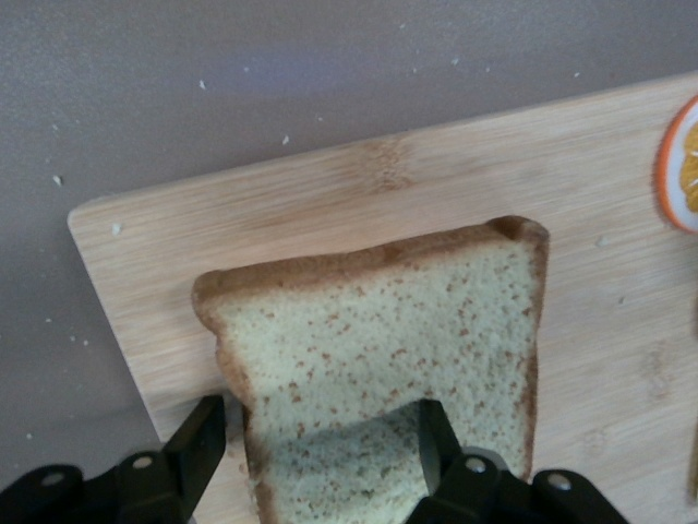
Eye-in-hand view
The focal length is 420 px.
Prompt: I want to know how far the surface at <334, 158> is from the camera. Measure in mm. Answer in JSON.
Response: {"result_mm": 135}

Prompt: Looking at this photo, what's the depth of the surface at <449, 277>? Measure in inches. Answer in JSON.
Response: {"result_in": 5.5}

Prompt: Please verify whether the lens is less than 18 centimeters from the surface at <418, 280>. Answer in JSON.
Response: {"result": true}

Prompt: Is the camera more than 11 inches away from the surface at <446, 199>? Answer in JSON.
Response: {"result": false}

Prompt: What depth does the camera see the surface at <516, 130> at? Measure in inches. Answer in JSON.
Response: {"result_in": 5.7}

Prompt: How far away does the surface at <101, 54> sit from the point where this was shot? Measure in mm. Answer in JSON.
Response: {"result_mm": 126}

